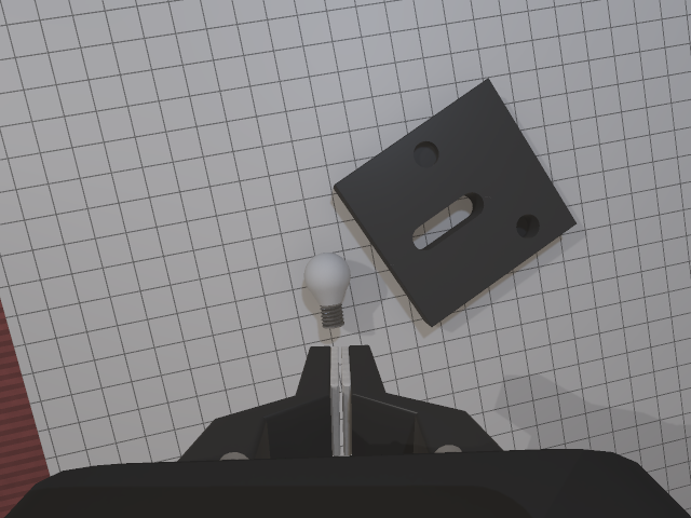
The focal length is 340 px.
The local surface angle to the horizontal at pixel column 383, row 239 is 0 deg.
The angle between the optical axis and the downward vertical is 6 deg.
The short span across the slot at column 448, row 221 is 1.3 cm.
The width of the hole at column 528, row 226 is 1.3 cm.
